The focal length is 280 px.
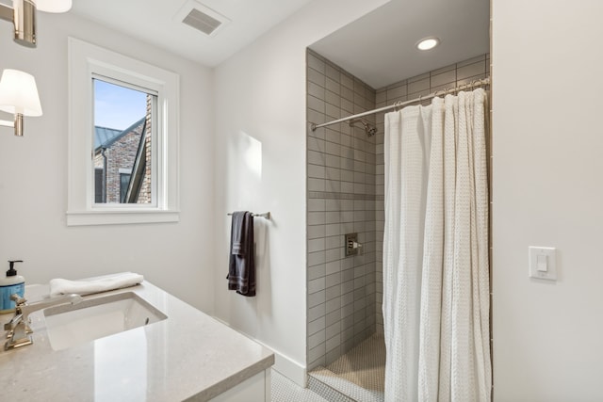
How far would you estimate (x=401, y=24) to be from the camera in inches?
62.4

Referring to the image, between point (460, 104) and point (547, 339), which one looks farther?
point (460, 104)

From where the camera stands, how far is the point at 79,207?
6.23 feet

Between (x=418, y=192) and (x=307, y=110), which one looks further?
(x=307, y=110)

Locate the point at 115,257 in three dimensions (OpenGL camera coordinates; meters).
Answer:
(-1.38, -0.42, -2.04)

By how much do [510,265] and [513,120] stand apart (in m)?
0.55

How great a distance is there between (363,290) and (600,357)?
4.93ft

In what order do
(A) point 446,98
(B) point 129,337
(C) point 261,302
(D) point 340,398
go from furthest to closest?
(C) point 261,302 > (D) point 340,398 > (A) point 446,98 > (B) point 129,337

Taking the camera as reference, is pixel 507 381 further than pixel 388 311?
No

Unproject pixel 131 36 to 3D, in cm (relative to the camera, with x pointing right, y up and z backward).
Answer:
(-132, 128, -214)

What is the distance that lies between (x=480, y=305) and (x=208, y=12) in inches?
90.5

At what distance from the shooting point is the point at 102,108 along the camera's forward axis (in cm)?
213

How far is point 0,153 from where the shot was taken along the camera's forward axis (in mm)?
1608

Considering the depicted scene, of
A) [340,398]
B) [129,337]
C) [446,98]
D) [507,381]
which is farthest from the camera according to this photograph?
[340,398]

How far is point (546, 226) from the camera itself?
979 mm

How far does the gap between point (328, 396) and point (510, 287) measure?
1.20 meters

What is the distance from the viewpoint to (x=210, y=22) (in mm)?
1959

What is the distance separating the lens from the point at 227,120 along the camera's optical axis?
2441mm

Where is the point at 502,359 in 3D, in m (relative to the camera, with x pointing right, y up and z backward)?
(0.78, -0.61, -1.06)

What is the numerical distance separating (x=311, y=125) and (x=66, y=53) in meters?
1.72

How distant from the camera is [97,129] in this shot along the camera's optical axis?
2.10 metres

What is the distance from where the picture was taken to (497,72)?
1080 millimetres

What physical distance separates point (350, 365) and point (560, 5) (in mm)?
2141
